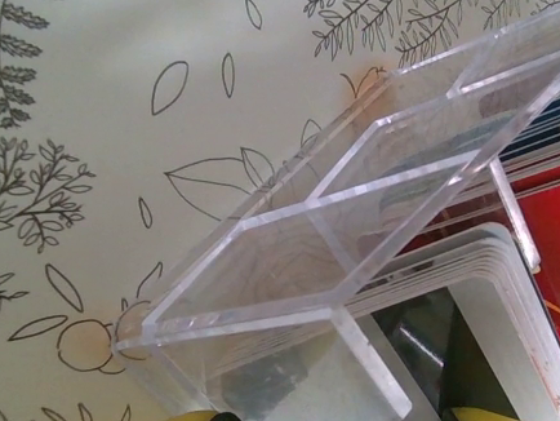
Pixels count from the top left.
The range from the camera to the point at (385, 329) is 3.3 inches.
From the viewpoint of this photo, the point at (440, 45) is 5.8 inches away.
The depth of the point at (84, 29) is 3.6 inches.
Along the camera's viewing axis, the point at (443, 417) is 3.3 inches out.
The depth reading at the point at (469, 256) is 3.0 inches.
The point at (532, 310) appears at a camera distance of 3.0 inches.
